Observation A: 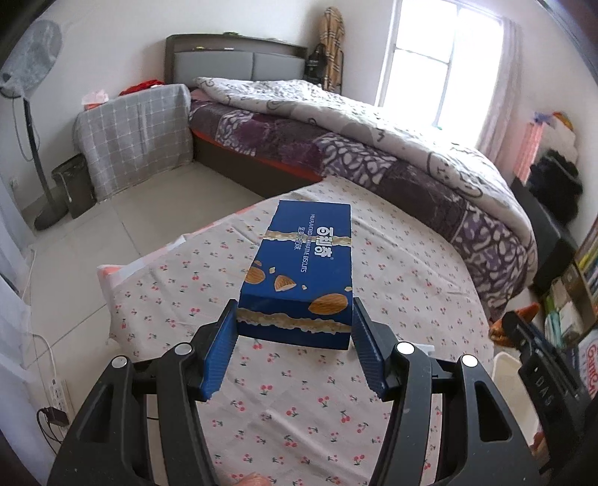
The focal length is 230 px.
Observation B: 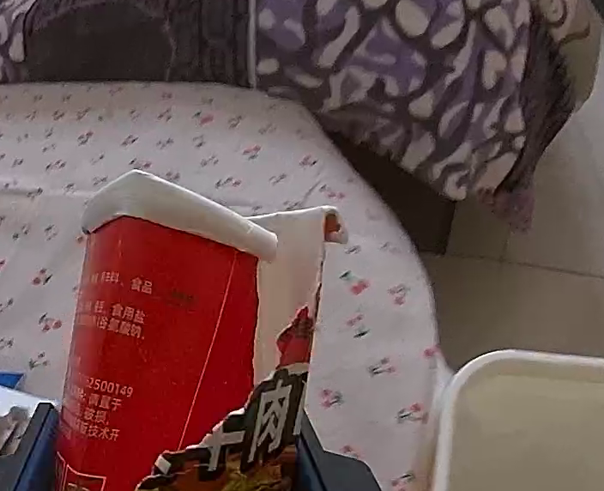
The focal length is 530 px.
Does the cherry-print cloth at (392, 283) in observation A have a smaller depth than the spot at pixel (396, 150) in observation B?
yes

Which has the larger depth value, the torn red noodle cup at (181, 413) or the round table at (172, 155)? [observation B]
round table

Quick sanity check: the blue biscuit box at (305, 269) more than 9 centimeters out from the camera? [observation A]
yes

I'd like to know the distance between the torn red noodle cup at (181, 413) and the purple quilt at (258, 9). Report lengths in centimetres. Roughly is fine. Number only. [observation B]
46

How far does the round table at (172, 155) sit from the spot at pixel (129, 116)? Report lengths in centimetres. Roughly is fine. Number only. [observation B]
8

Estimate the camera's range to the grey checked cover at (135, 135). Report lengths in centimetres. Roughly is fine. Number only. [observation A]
90

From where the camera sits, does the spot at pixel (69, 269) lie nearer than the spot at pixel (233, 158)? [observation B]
yes

